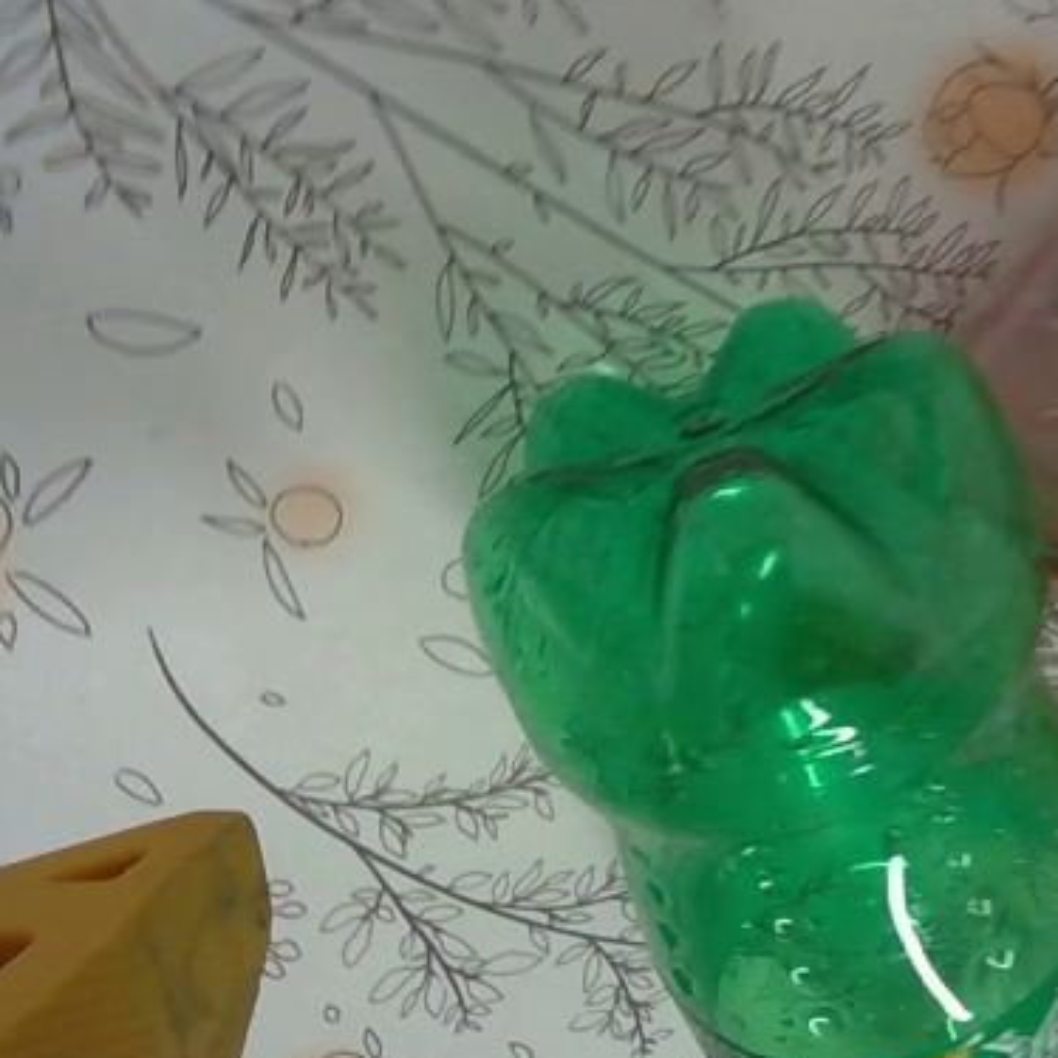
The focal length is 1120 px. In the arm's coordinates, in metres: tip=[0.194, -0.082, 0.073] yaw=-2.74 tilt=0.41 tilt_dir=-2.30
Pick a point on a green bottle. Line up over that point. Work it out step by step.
Green bottle: at (759, 586)
Spot straight below the gripper: (625, 767)
Error right in the image: about 0.013 m
Error up in the image: about 0.017 m
Image right, in the arm's axes = (cos(yaw), sin(yaw)) = (cos(-2.74), sin(-2.74)) = (-0.920, -0.391)
Image up, in the arm's axes = (-sin(yaw), cos(yaw)) = (0.391, -0.920)
Move = error right * image right + error up * image up = 0.013 * (-0.920, -0.391) + 0.017 * (0.391, -0.920) = (-0.005, -0.021) m
New position = tip + move = (0.194, -0.082) + (-0.005, -0.021) = (0.189, -0.103) m
Distance to move = sqrt((-0.005)^2 + (-0.021)^2) = 0.022 m
Already lined up (within 0.02 m)? 0.022 >= 0.02, so no
